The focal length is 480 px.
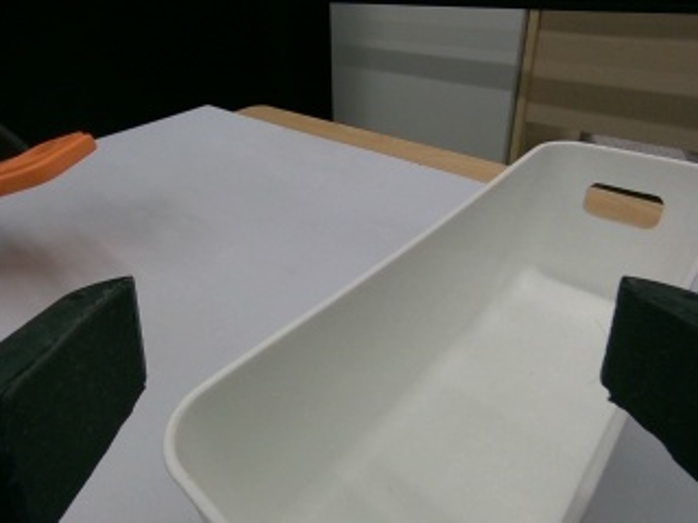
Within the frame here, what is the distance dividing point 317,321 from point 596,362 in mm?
177

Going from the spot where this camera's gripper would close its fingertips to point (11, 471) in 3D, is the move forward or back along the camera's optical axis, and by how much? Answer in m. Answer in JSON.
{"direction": "back", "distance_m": 0.058}

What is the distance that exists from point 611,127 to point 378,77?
77.6cm

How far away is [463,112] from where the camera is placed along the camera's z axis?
62.20 inches

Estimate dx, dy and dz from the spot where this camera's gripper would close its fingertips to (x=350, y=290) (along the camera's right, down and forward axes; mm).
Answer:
(-4, 5, 64)

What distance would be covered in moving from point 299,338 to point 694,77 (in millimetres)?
1406

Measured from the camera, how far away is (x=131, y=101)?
1174 millimetres

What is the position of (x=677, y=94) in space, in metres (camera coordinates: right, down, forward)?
(0.820, -0.418, 1.214)

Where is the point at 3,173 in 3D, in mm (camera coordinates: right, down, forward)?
(-220, -56, 290)

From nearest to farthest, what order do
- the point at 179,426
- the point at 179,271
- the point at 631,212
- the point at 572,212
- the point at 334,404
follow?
the point at 179,426 < the point at 334,404 < the point at 572,212 < the point at 179,271 < the point at 631,212

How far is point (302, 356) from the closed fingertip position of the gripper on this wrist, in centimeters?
6.6

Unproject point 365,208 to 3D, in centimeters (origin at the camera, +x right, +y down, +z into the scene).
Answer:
(1.4, -4.8, 42.8)

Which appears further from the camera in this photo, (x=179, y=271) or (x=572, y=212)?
(x=179, y=271)

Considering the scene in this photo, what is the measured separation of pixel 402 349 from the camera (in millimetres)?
228

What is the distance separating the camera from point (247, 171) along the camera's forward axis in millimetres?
514

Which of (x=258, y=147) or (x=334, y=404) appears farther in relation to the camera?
(x=258, y=147)

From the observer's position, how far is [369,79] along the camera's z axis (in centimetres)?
172.9

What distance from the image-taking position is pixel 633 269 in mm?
291

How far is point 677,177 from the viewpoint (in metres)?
0.255

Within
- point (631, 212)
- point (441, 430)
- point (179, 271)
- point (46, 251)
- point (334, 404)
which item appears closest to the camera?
point (334, 404)

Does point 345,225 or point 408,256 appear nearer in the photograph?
point 408,256

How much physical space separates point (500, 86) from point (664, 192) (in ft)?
4.372

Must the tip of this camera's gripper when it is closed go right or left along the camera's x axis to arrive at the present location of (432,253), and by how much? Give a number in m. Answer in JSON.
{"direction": "right", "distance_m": 0.034}

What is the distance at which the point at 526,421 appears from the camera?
0.765ft

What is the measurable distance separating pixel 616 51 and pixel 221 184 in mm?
1223

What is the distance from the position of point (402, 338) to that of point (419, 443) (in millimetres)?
50

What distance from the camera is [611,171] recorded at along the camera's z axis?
0.906 feet
